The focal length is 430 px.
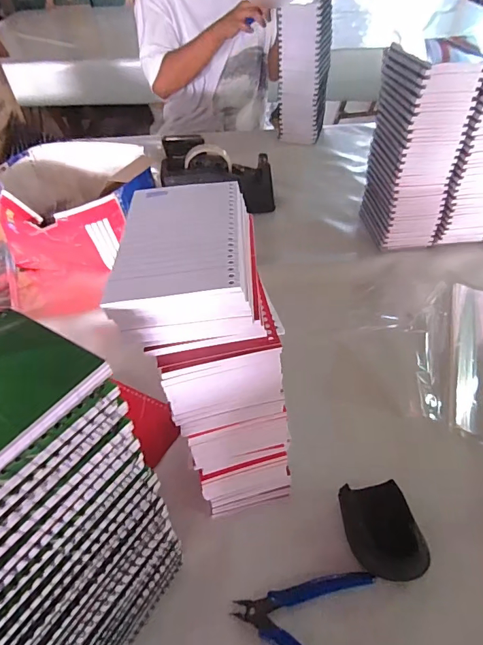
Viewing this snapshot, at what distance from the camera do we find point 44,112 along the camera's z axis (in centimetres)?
227.5

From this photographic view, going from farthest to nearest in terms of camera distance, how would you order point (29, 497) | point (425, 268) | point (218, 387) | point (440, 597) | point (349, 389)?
point (425, 268), point (349, 389), point (440, 597), point (218, 387), point (29, 497)

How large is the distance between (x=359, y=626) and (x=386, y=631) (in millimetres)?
22

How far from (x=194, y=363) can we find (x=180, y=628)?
0.776ft

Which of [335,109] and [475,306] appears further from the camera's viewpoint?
[335,109]

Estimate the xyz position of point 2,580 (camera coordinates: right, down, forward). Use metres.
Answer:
(-0.108, 0.118, 0.212)

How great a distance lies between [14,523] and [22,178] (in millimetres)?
673

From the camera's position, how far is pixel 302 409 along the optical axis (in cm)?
50.7

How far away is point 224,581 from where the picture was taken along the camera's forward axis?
387 mm

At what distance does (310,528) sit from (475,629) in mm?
153

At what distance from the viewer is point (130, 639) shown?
1.203 ft

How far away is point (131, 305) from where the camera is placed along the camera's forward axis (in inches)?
10.16

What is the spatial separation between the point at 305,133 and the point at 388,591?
0.903 m

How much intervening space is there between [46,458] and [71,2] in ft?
8.356

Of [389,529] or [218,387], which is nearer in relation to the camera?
[218,387]

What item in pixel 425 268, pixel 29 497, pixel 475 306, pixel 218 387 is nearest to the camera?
pixel 29 497

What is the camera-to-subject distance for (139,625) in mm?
372

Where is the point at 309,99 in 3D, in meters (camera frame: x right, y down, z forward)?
(0.153, -0.486, 0.917)

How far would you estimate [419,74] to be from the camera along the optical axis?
0.524m

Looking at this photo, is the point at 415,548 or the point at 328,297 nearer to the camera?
the point at 415,548

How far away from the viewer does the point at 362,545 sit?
0.379 m

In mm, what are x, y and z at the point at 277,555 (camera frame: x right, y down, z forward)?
(35, 212, 395)

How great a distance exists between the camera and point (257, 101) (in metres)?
1.147
